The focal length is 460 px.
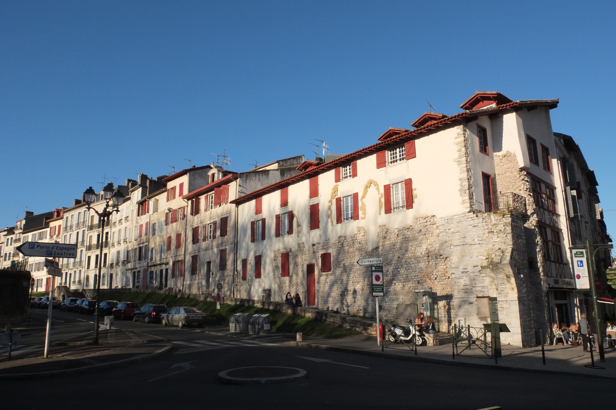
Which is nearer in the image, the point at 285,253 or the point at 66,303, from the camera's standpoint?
the point at 285,253

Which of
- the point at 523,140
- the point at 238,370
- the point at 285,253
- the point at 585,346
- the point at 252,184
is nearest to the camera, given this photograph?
the point at 238,370

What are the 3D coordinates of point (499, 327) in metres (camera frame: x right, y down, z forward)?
(5.95, 3.81, 14.24)

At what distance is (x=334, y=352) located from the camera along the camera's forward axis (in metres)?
16.6

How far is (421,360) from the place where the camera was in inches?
555

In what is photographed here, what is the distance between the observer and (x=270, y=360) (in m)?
13.0

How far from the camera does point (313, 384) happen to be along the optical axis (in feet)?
30.6

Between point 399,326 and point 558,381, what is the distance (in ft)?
26.9

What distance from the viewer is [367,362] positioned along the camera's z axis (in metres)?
13.3

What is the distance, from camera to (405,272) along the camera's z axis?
2308 centimetres

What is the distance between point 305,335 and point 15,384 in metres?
14.4

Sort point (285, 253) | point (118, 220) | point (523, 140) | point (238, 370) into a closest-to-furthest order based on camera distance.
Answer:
point (238, 370) < point (523, 140) < point (285, 253) < point (118, 220)

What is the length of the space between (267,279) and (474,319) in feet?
53.8

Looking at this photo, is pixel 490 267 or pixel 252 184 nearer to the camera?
pixel 490 267

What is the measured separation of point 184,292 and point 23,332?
1707cm

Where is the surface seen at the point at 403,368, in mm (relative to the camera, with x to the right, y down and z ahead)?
(2486, 4275, 11984)

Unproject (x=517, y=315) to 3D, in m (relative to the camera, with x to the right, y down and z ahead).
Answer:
(8.47, 4.46, 18.55)

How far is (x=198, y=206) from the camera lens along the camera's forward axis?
4244 centimetres

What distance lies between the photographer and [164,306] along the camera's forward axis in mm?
31031

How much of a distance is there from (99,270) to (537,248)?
726 inches

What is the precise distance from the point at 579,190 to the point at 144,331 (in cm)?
2648

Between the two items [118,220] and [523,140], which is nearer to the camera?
[523,140]

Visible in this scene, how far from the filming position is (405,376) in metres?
10.5
